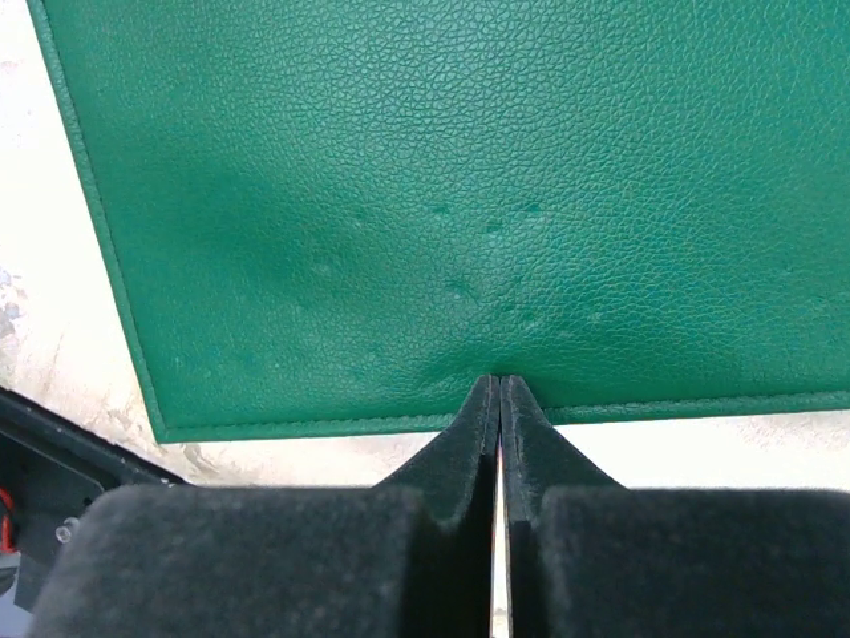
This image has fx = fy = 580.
How far must I push the gripper forward so the fingertips line up with the black rail?
Answer: Roughly 5.9 centimetres.
Left or right of the gripper: the black rail?
Answer: Left.
Give me the fingertip distance to the closed green box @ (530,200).
Answer: Roughly 4.8 centimetres.
